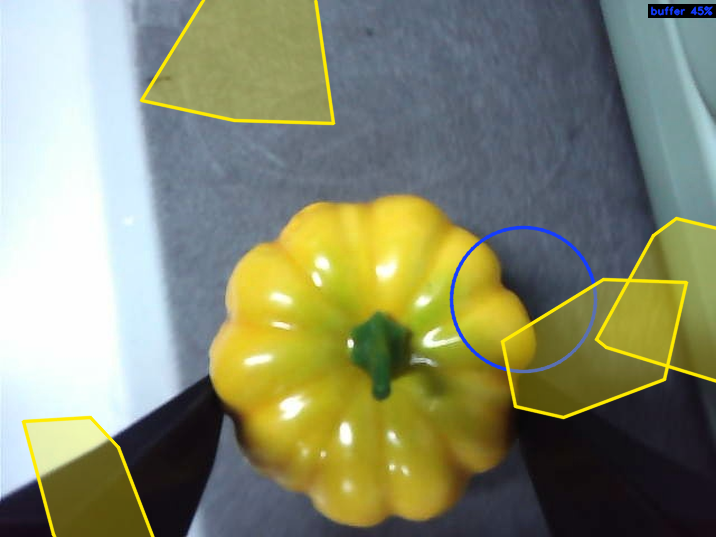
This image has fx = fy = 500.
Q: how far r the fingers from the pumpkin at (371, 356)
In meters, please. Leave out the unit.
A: 0.031
